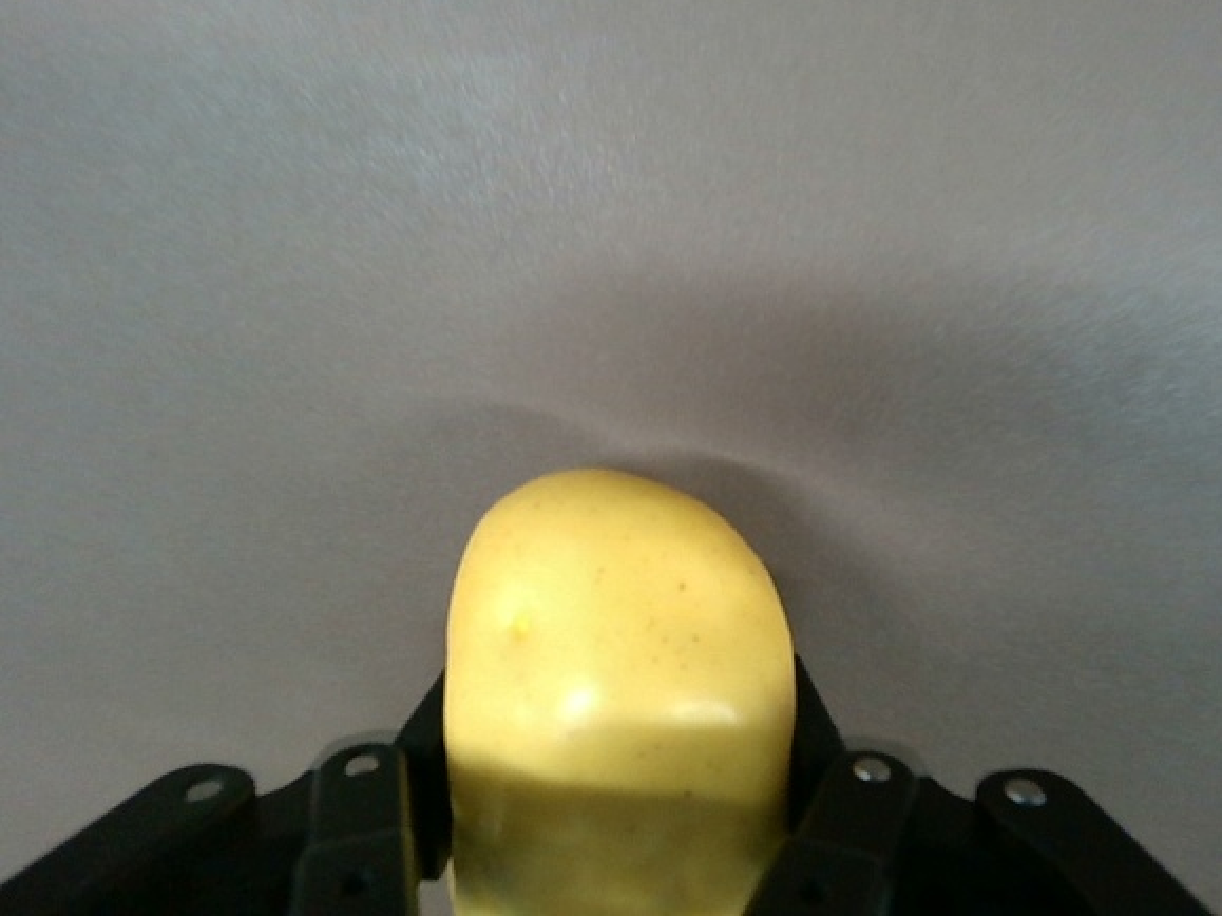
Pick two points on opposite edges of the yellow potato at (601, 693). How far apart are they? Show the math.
True size ≈ 5.0 cm
Opposite edges: (446, 693), (792, 693)
Size in the image = 792 − 446 = 346 px
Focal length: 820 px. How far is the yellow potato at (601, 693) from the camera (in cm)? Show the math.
Distance from the camera = focal length × true size ÷ size in the image = 820 × 5.0 ÷ 346 = 11.8 cm
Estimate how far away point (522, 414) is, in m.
0.159
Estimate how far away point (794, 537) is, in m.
0.158
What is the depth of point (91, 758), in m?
0.183
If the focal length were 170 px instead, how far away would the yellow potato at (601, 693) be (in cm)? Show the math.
Distance from the camera = focal length × true size ÷ size in the image = 170 × 5.0 ÷ 346 = 2.5 cm
